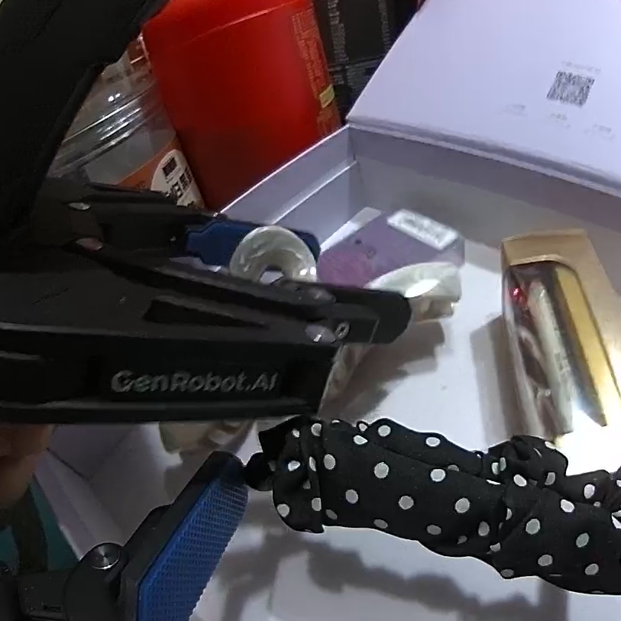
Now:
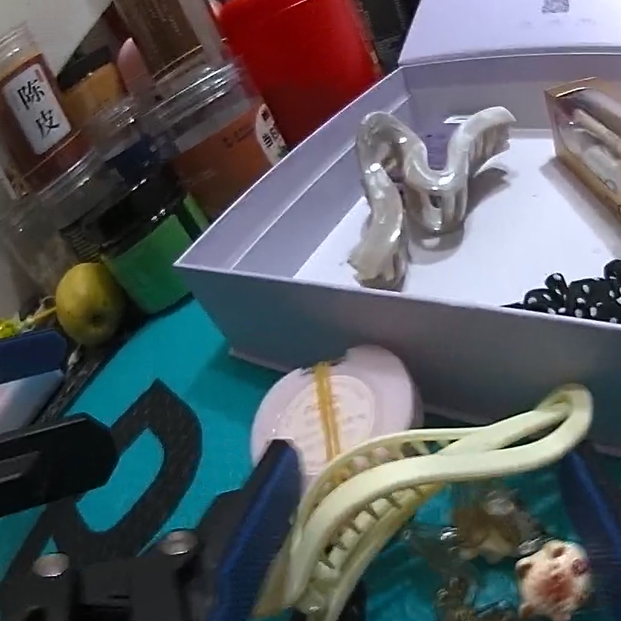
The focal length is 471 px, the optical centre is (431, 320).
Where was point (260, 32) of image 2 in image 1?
[181, 56]
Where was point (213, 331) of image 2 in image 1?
hidden
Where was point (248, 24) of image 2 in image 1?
[172, 42]
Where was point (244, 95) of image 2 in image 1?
[142, 144]
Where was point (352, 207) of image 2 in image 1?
hidden
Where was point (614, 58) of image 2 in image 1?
out of view
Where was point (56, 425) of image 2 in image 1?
on the gripper
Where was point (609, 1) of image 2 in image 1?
out of view
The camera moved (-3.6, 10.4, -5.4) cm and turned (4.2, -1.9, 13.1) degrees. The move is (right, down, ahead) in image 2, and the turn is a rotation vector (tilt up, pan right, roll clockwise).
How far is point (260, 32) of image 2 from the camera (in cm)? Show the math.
Match in image 1: (181, 56)
Lens distortion: too large to triangulate
Depth by eye ≈ 26.0 cm
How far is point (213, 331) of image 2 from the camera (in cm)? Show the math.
Match in image 1: hidden, so can't triangulate
Depth by eye ≈ 23.6 cm
